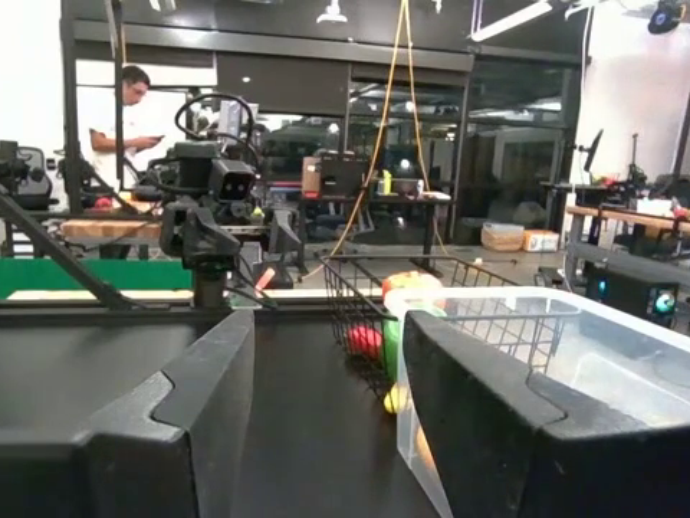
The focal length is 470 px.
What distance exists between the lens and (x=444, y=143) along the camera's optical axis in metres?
4.949

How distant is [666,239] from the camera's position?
3.406m

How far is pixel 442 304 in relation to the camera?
438mm

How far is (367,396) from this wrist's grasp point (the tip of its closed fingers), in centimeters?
45.6

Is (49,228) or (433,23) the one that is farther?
(433,23)

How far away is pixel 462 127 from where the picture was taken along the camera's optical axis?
16.290 ft

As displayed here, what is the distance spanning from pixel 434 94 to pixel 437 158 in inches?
25.35

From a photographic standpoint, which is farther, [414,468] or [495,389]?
[414,468]

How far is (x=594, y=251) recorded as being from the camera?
355.3 centimetres

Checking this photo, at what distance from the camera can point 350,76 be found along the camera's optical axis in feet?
14.574

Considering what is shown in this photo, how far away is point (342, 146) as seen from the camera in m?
4.534

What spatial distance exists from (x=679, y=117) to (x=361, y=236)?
10.856 ft

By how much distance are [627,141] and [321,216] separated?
3.159 m

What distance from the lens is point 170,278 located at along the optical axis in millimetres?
1596

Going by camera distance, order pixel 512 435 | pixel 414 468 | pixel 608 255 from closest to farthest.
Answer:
pixel 512 435 → pixel 414 468 → pixel 608 255

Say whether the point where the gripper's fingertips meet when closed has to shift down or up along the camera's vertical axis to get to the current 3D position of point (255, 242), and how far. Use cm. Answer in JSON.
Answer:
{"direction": "up", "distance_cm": 4.2}

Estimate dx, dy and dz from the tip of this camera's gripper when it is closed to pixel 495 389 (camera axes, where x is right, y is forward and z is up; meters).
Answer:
(0.023, -0.038, -0.001)

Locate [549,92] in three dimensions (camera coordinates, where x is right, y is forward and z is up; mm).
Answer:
(2131, 5134, 1746)

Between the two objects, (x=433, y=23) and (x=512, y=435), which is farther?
(x=433, y=23)

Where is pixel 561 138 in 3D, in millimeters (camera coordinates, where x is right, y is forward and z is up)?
(2288, 5239, 1284)

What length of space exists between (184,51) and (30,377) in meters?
4.168

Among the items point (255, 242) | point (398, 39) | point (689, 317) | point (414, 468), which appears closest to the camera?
point (414, 468)

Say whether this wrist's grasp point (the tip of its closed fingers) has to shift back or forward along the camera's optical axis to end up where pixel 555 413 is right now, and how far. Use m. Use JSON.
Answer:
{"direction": "back", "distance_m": 0.045}

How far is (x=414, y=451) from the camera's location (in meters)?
0.406

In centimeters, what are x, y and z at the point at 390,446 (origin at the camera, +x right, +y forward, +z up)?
(4.1, 45.1, -17.7)

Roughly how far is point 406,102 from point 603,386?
182.66 inches

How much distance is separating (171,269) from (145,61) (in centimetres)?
315.7
